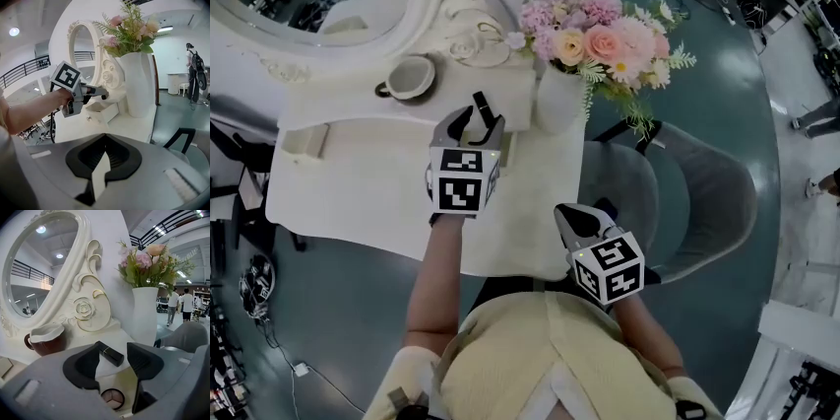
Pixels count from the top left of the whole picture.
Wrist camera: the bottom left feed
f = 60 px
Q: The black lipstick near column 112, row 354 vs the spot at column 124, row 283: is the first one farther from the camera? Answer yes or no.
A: no
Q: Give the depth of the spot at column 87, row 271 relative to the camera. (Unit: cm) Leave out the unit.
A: 16.2
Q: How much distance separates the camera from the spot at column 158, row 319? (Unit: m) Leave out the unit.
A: 2.577
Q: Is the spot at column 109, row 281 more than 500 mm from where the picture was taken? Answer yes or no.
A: no
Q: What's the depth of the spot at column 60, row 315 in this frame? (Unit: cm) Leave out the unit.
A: 18.1
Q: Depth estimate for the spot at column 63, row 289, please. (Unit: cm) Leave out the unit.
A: 15.1
